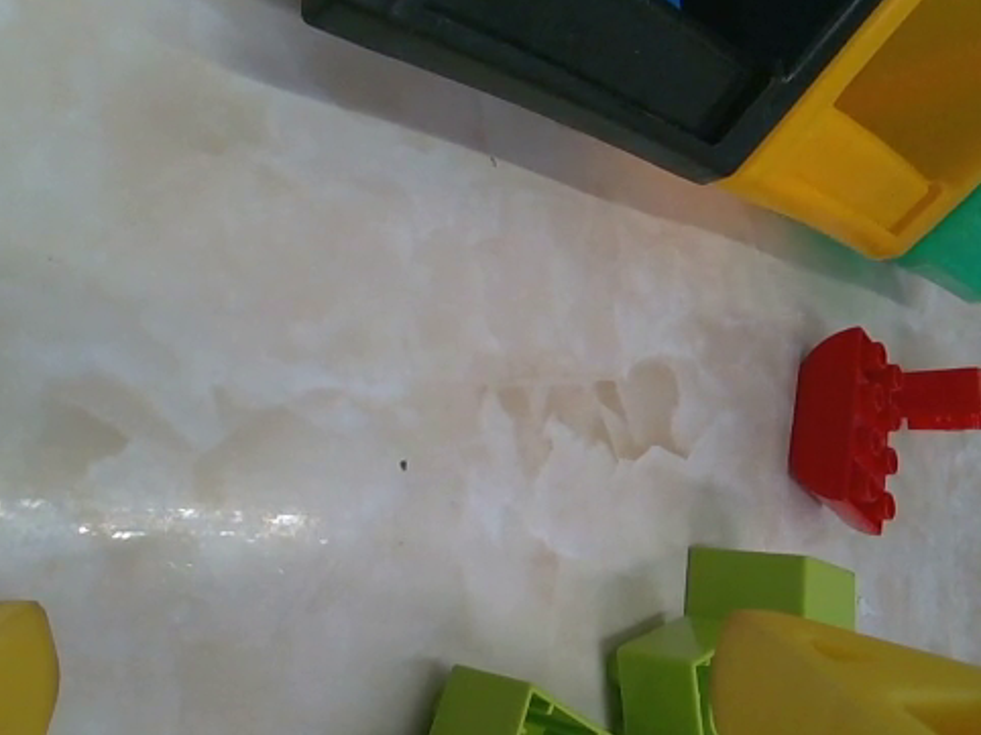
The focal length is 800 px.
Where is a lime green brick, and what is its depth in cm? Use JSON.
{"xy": [804, 587], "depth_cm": 19.5}
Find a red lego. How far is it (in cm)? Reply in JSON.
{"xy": [853, 398], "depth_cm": 26.3}
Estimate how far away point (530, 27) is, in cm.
13.8
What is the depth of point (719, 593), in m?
0.211
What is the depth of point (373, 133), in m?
0.161
